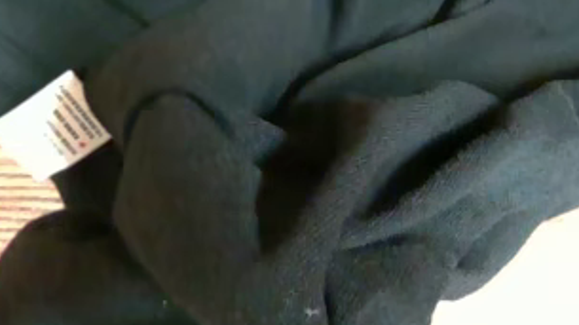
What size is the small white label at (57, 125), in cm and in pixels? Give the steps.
Actual size ≈ 3.0 cm
Endpoints: (14, 156), (88, 105)
Apparent size = √((88 − 14)² + (156 − 105)²) = 90 px
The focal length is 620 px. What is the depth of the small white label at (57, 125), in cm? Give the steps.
Depth = focal length × actual size / apparent size = 620 × 3.0 / 90 = 20.7 cm
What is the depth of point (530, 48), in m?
0.237
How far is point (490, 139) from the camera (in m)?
0.203
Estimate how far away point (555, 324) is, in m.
0.282
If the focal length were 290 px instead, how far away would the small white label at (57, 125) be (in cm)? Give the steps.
Depth = focal length × actual size / apparent size = 290 × 3.0 / 90 = 9.7 cm
